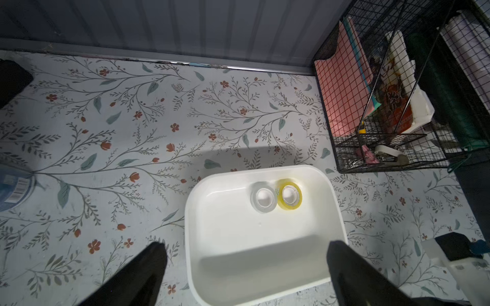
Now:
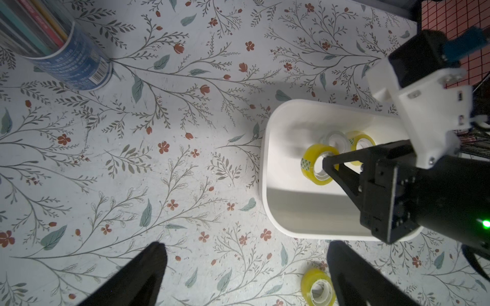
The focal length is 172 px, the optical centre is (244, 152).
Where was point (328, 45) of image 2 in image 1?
[245, 111]
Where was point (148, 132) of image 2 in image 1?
[77, 235]
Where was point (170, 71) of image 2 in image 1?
[98, 168]
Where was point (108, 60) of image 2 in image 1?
[30, 175]
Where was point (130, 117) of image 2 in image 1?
[56, 225]
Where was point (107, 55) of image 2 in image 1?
[29, 169]
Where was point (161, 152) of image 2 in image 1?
[91, 252]
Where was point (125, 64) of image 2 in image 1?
[49, 173]
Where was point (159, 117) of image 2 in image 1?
[88, 216]
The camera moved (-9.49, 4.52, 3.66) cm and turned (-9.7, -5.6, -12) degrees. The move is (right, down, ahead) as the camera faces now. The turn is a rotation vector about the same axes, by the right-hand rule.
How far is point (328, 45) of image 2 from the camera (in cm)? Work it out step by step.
Same point in image 1: (245, 111)
Lens distortion: small, but non-square pixels can throw off triangulation
Depth by eye: about 32.3 cm
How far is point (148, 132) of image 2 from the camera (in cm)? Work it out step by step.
Same point in image 1: (77, 235)
Lens distortion: small, but non-square pixels can throw off triangulation
Depth by eye: about 25.2 cm
